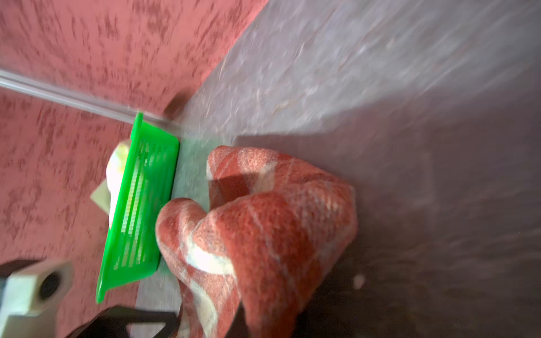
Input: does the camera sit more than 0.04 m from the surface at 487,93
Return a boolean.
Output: True
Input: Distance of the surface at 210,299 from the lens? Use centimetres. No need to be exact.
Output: Looks like 14 cm.
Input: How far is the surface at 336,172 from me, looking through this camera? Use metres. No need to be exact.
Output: Close to 0.12 m.
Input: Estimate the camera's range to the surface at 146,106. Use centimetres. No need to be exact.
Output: I'd estimate 62 cm.
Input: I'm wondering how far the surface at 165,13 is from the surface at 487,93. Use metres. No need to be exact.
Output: Close to 0.39 m.
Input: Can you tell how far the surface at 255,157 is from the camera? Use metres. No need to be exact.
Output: 0.15 m.
